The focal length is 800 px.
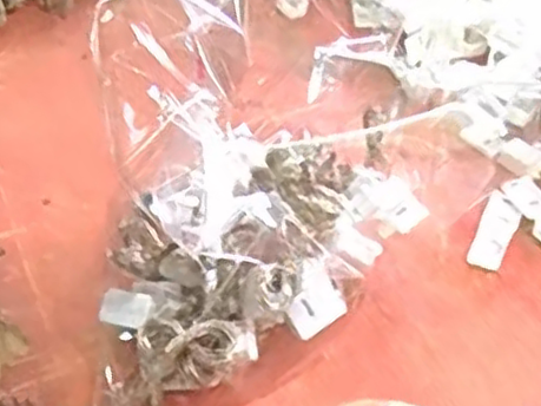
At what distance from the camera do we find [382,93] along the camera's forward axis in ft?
1.87

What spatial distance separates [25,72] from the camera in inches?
22.95

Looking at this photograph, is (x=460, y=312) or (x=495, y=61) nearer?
(x=460, y=312)

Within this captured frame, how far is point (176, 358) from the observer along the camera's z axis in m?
0.36

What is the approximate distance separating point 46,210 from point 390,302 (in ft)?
0.68

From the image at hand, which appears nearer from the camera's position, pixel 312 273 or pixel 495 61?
pixel 312 273

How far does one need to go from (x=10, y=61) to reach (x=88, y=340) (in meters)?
0.28

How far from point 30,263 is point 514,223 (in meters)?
0.28

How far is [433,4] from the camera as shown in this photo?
2.060 ft

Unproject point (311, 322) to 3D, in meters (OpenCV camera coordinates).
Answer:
(0.019, 0.056, 0.382)

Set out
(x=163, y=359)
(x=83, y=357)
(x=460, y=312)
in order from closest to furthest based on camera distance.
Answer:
(x=163, y=359) → (x=83, y=357) → (x=460, y=312)

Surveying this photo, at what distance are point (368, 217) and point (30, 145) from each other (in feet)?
0.77

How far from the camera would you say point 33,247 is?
449 mm

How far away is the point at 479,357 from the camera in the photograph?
41.5 cm

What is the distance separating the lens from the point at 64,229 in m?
0.46

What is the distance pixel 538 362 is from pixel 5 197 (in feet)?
1.02

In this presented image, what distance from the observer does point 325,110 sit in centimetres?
56.0

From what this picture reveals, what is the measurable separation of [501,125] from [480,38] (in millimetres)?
87

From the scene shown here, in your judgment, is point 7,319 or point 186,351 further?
point 7,319

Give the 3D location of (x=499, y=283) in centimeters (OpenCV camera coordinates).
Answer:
(12.4, 4.4, 45.4)

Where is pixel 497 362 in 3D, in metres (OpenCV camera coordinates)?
(0.111, 0.078, 0.412)

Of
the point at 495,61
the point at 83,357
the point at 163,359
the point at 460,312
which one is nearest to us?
the point at 163,359

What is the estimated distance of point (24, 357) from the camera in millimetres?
400
